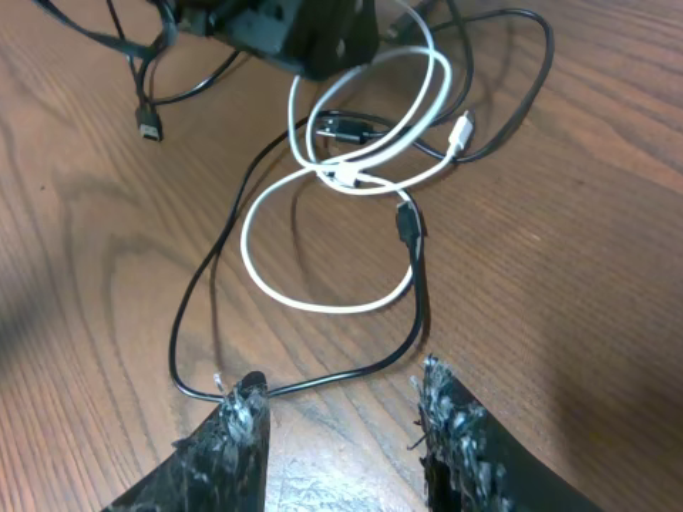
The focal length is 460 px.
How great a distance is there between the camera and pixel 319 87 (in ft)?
1.047

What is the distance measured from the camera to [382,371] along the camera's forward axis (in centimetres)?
21.9

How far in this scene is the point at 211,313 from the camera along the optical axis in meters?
0.268

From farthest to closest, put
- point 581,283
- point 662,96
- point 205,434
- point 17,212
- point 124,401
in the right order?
point 17,212
point 124,401
point 662,96
point 581,283
point 205,434

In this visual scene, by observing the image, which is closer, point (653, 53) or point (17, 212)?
point (653, 53)

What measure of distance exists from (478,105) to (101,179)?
285mm

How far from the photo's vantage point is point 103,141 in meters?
0.381

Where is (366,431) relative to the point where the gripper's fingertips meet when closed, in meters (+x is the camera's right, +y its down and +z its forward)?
(0.013, 0.045, 0.115)

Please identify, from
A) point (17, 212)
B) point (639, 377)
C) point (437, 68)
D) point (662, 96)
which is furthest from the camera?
point (17, 212)

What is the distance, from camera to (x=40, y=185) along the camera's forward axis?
386mm

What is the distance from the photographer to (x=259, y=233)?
0.281m

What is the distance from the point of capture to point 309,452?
0.705 feet

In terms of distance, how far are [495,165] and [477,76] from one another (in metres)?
0.067

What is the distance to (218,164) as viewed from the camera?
32.1cm

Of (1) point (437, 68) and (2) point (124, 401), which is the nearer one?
(2) point (124, 401)

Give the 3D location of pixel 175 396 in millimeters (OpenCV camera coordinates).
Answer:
(-91, 77, 252)

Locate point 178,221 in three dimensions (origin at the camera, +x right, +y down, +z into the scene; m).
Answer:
(-0.110, -0.024, 0.310)

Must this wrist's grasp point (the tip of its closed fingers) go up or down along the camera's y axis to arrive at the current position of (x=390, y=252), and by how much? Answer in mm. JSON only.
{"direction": "up", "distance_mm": 36}

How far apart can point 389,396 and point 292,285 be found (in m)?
0.082

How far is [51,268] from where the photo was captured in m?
0.334

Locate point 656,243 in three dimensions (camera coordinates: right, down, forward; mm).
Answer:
(138, -5, 203)

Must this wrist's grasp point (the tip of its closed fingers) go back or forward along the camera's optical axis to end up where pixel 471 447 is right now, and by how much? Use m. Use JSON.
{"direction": "back", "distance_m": 0.031}

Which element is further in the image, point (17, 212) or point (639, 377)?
point (17, 212)

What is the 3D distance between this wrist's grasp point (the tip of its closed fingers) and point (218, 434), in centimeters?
3.1

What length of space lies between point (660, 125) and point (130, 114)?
1.230 feet

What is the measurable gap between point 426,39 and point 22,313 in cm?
33.9

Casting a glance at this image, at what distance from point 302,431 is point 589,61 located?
249 mm
